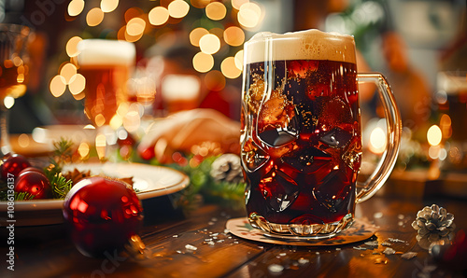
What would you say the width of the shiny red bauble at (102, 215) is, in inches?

About 2.2 in, judging by the image.

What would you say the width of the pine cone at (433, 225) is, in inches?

About 1.3 in, judging by the image.

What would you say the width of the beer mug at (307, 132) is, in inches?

About 4.8 in, judging by the image.

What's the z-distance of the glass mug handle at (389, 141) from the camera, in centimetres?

Depth: 55.2 cm.

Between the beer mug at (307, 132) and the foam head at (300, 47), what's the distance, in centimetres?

roughly 6.7 cm

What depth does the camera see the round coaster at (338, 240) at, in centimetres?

The depth is 51.5 cm.

